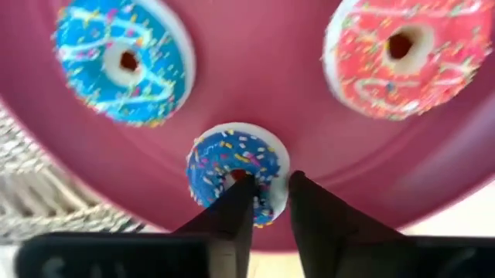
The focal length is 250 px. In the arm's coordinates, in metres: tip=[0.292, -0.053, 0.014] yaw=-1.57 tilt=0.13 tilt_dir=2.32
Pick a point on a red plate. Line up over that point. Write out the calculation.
Red plate: at (263, 92)
Spot straight below the gripper: (272, 185)
Offset right in the picture ≈ -0.005 m
Offset up in the picture ≈ 0.039 m
Picture right, in the arm's axes = (cos(yaw), sin(yaw)) = (cos(-1.57), sin(-1.57)) = (0.001, -1.000)
Picture up, in the arm's axes = (-sin(yaw), cos(yaw)) = (1.000, 0.001)
Move = offset right × picture right + offset up × picture up = -0.005 × (0.001, -1.000) + 0.039 × (1.000, 0.001) = (0.039, 0.005) m
New position = tip + move = (0.292, -0.053) + (0.039, 0.005) = (0.331, -0.048) m
Length of the move = √(0.039² + 0.005²) = 0.039 m
Lined up to begin with (within 0.02 m)? 0.039 ≥ 0.02, so no
